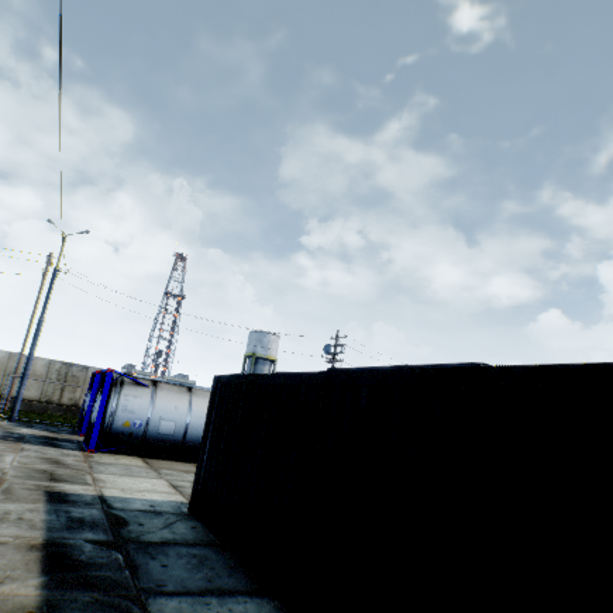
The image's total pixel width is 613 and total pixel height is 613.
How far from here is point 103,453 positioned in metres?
15.9

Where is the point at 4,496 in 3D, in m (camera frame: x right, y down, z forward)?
(-5.76, 3.62, 8.10)

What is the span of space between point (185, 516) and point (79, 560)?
348cm

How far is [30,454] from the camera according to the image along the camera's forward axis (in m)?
13.0

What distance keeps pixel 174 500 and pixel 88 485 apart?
2.10m

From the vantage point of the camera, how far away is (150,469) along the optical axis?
46.2 feet

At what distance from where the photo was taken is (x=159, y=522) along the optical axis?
8.38 metres

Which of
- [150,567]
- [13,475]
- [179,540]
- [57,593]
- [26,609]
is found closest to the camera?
[26,609]

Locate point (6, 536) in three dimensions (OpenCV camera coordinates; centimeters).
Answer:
(-437, 333, 617)

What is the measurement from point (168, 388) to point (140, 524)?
9866mm

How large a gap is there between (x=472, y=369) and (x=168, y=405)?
14917 mm

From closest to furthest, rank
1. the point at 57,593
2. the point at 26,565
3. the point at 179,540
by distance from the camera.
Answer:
the point at 57,593 → the point at 26,565 → the point at 179,540

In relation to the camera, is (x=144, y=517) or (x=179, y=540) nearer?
(x=179, y=540)

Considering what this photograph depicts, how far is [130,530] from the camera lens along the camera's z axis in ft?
24.7

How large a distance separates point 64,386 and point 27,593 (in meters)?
28.7

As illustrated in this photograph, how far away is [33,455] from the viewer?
42.1 ft

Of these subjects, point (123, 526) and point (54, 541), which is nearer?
point (54, 541)

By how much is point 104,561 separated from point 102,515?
244cm

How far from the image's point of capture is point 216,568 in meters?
6.52

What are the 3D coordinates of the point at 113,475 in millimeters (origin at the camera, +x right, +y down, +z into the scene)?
(-5414, 4701, 12069)

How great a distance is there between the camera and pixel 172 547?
707 cm

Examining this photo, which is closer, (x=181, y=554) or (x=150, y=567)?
(x=150, y=567)

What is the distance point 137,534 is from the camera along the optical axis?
7369mm
